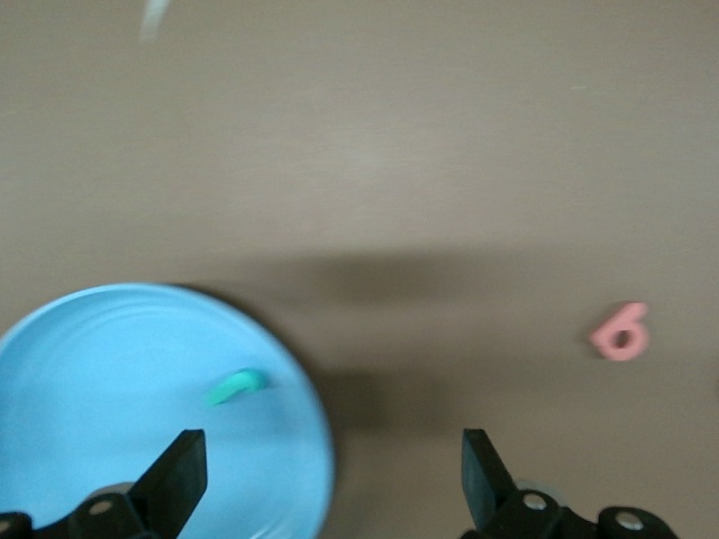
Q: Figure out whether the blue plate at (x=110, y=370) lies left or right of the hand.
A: It's left for the blue plate at (x=110, y=370).
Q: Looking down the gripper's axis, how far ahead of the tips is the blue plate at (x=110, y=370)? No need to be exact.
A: Still 8 cm.
